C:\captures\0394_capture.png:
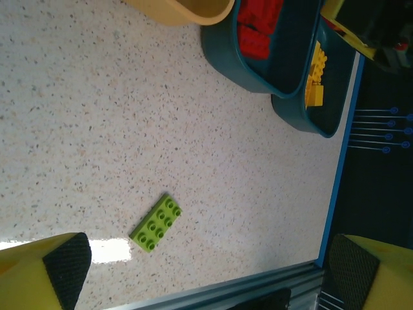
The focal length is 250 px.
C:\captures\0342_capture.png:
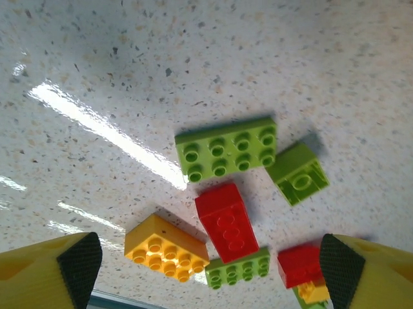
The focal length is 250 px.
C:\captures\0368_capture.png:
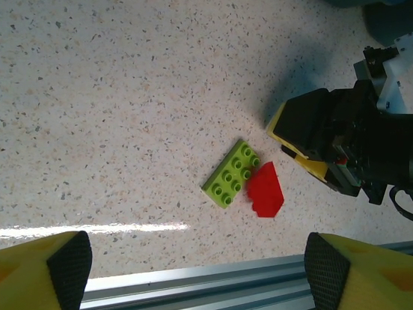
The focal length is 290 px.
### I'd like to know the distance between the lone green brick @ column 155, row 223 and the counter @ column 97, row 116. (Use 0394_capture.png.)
roughly 5.3 in

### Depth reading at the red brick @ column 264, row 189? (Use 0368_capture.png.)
roughly 11.6 in

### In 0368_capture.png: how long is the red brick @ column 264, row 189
roughly 2.1 in

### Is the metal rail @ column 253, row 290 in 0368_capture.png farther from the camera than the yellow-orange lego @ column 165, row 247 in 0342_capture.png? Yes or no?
yes

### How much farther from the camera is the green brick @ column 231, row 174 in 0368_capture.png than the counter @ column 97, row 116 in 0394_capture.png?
1.5 in

